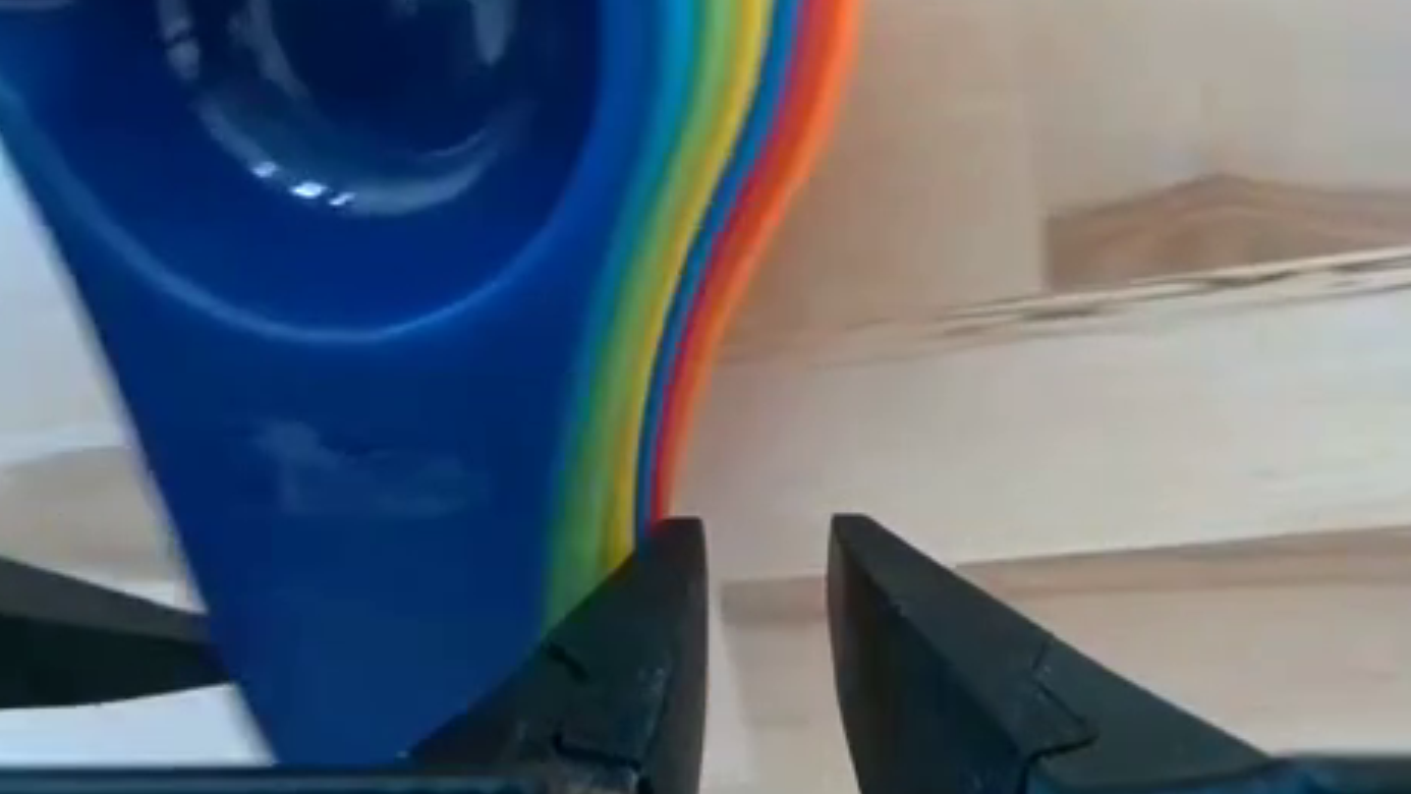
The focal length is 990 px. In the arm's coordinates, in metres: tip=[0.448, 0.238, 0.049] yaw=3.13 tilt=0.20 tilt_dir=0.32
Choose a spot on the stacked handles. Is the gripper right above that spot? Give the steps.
Stacked handles: pixel (597, 545)
Going straight down, the gripper lands at: (813, 373)
Error right in the image: about -0.017 m
Error up in the image: about 0.007 m (as if seen from straight overhead; perspective puts the point's pixel below the landing spot)
Image right, in the arm's axes = (cos(yaw), sin(yaw)) = (cos(3.13), sin(3.13)) = (-1.000, 0.012)
Image up, in the arm's axes = (-sin(yaw), cos(yaw)) = (-0.012, -1.000)
Move = error right * image right + error up * image up = -0.017 * (-1.000, 0.012) + 0.007 * (-0.012, -1.000) = (0.017, -0.007) m
New position = tip + move = (0.448, 0.238) + (0.017, -0.007) = (0.465, 0.231) m
Distance to move = sqrt(0.017^2 + (-0.007)^2) = 0.018 m
Lined up (within 0.02 m)? 0.018 < 0.02, so yes
